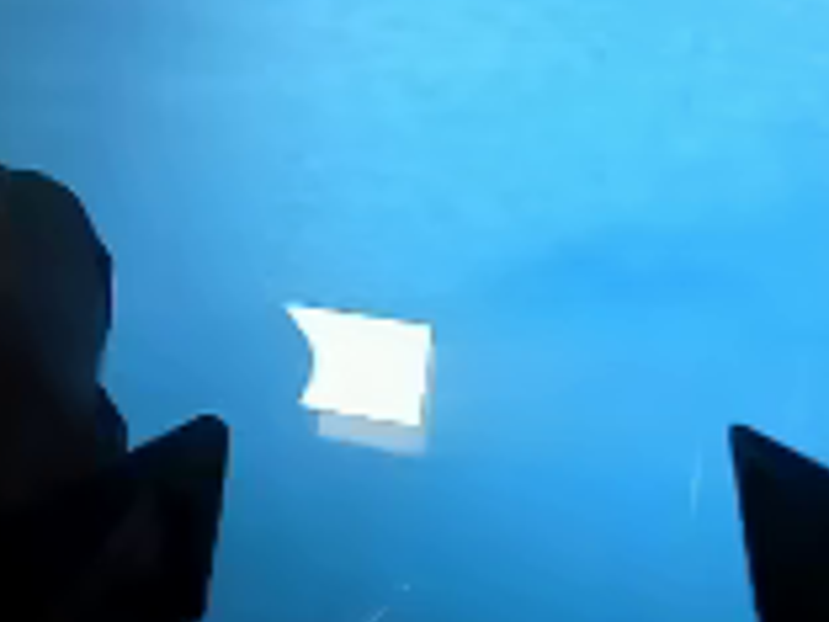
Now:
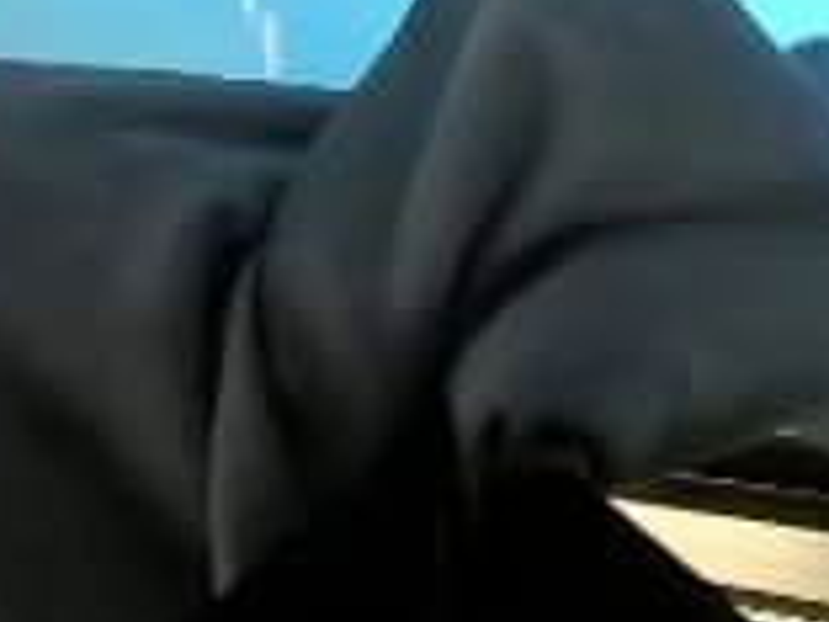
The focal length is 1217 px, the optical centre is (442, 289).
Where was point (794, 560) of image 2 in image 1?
out of view
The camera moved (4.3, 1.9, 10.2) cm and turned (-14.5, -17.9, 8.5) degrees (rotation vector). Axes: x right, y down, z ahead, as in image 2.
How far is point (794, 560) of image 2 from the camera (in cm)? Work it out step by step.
Match in image 1: out of view, so can't triangulate
Estimated depth ≈ 39.1 cm
